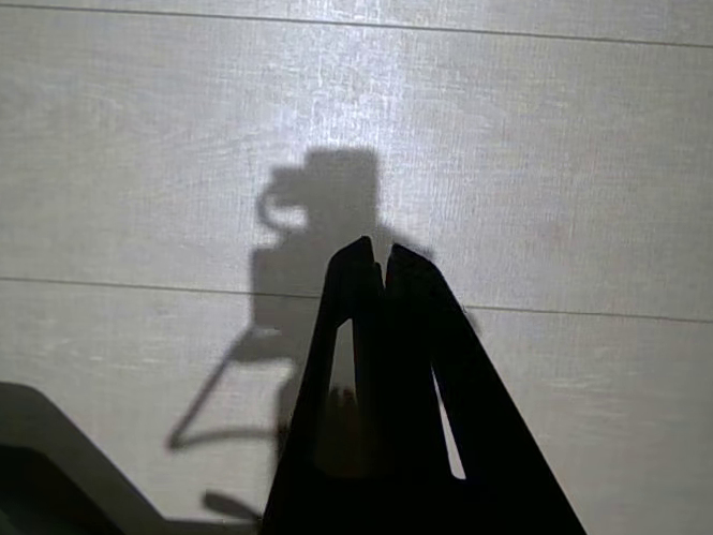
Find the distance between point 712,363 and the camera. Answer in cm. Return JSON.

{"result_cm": 52.6}

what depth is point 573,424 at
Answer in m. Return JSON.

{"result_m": 0.528}

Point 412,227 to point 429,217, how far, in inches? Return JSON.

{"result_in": 0.6}

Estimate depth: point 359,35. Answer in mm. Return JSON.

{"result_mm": 489}

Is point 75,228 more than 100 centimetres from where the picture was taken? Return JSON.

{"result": false}

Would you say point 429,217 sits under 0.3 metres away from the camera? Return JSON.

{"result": false}

